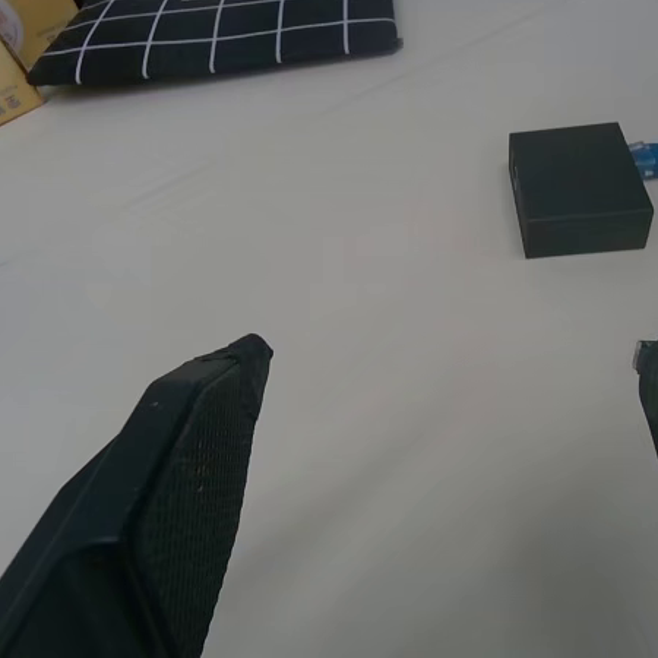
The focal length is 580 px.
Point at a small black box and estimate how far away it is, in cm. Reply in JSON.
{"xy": [581, 196], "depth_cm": 20.3}
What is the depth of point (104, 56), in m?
0.33
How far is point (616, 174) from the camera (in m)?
0.21
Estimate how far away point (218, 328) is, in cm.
20.9
